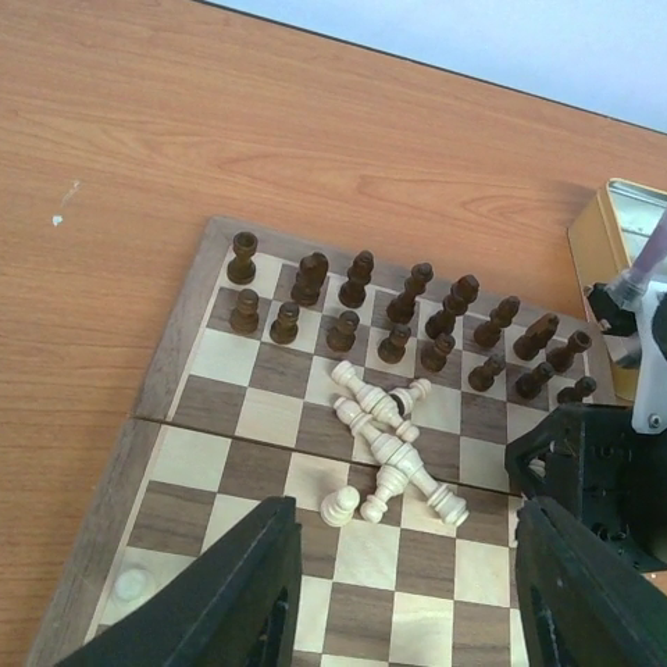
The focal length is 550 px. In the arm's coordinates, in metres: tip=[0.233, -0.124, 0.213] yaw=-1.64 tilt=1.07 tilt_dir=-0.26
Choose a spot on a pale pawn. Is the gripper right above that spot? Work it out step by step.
Pale pawn: pixel (338, 507)
Spot straight below the gripper: (264, 642)
Offset right in the image ≈ 0.020 m
Offset up in the image ≈ 0.053 m
Image right, in the arm's axes = (cos(yaw), sin(yaw)) = (cos(-1.64), sin(-1.64)) = (-0.069, -0.998)
Image up, in the arm's axes = (-sin(yaw), cos(yaw)) = (0.998, -0.069)
Move = offset right × image right + offset up × image up = 0.020 × (-0.069, -0.998) + 0.053 × (0.998, -0.069) = (0.052, -0.024) m
Target = tip + move = (0.233, -0.124) + (0.052, -0.024) = (0.285, -0.148) m
Distance to move = √(0.052² + (-0.024)²) = 0.057 m
Lined up (within 0.02 m)? 0.057 ≥ 0.02, so no
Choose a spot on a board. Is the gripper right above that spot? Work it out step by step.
Board: pixel (235, 427)
Spot straight below the gripper: (264, 642)
Offset right in the image ≈ -0.032 m
Offset up in the image ≈ 0.093 m
Image right, in the arm's axes = (cos(yaw), sin(yaw)) = (cos(-1.64), sin(-1.64)) = (-0.069, -0.998)
Image up, in the arm's axes = (-sin(yaw), cos(yaw)) = (0.998, -0.069)
Move = offset right × image right + offset up × image up = -0.032 × (-0.069, -0.998) + 0.093 × (0.998, -0.069) = (0.095, 0.026) m
Target = tip + move = (0.233, -0.124) + (0.095, 0.026) = (0.328, -0.098) m
Distance to move = √(0.095² + 0.026²) = 0.098 m
Lined up (within 0.02 m)? 0.098 ≥ 0.02, so no
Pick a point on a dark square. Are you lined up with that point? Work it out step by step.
Dark square: pixel (174, 513)
Spot straight below the gripper: (264, 642)
Offset right in the image ≈ -0.050 m
Offset up in the image ≈ 0.048 m
Image right, in the arm's axes = (cos(yaw), sin(yaw)) = (cos(-1.64), sin(-1.64)) = (-0.069, -0.998)
Image up, in the arm's axes = (-sin(yaw), cos(yaw)) = (0.998, -0.069)
Move = offset right × image right + offset up × image up = -0.050 × (-0.069, -0.998) + 0.048 × (0.998, -0.069) = (0.051, 0.047) m
Target = tip + move = (0.233, -0.124) + (0.051, 0.047) = (0.284, -0.077) m
Distance to move = √(0.051² + 0.047²) = 0.069 m
Lined up (within 0.02 m)? 0.069 ≥ 0.02, so no
